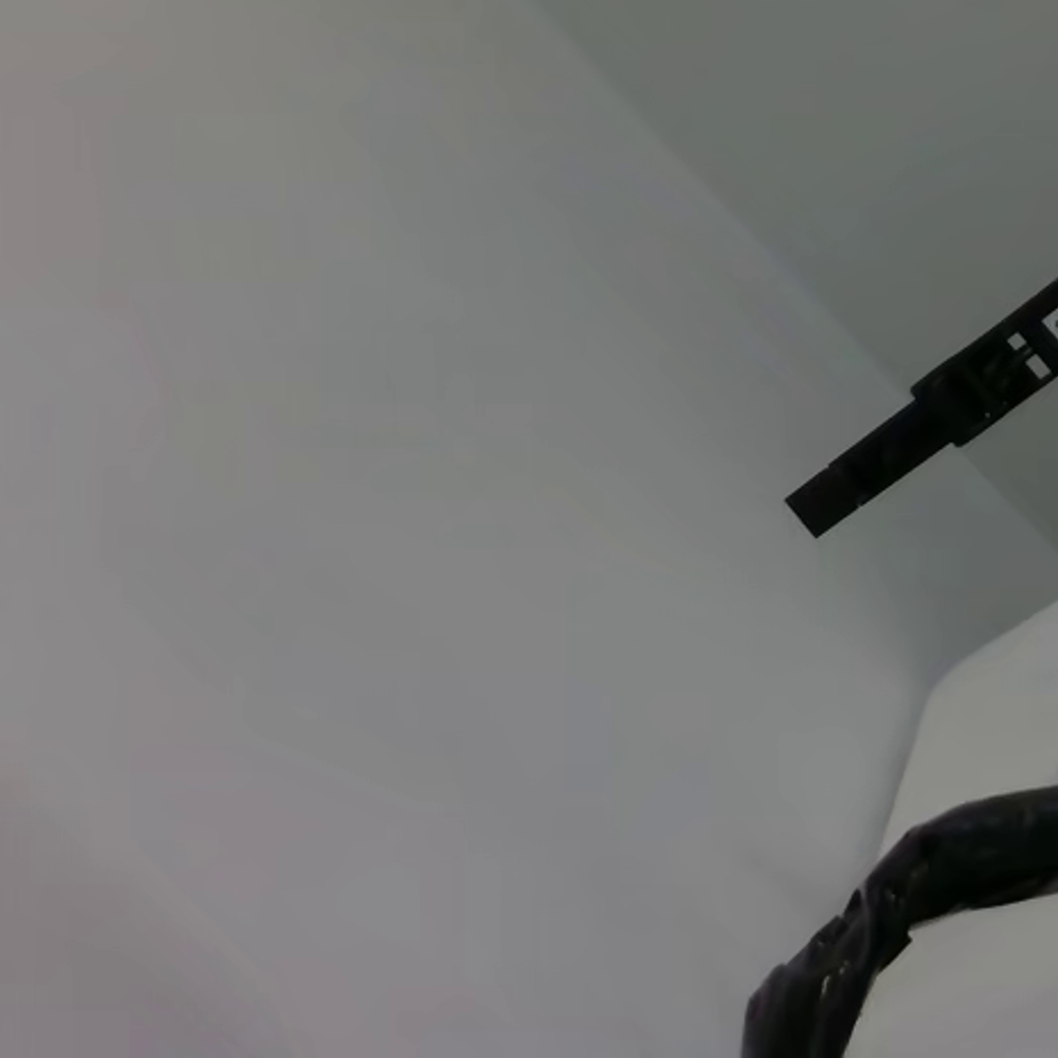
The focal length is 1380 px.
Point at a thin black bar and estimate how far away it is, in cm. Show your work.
Pixel: (968, 400)
Opposite edges: (960, 351), (1007, 412)
Apparent size = sqrt((1007 - 960)^2 + (412 - 351)^2) = 77 px
True size: about 4.0 cm
Depth = focal length * true size / apparent size = 1380 * 4.0 / 77 = 71.7 cm
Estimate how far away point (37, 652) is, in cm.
44.4
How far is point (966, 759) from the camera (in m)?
0.679
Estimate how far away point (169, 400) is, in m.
0.544
